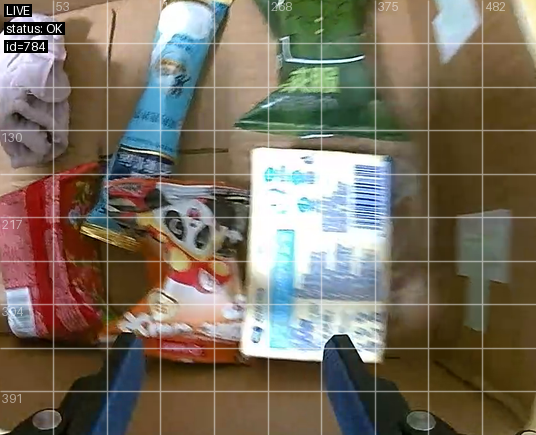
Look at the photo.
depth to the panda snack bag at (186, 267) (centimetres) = 17
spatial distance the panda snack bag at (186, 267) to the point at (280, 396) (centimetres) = 7
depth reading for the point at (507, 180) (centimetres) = 14
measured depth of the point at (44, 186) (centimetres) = 19
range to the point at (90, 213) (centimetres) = 21
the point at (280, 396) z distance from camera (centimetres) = 16
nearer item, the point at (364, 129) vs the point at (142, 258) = point at (364, 129)
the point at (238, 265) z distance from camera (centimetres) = 20
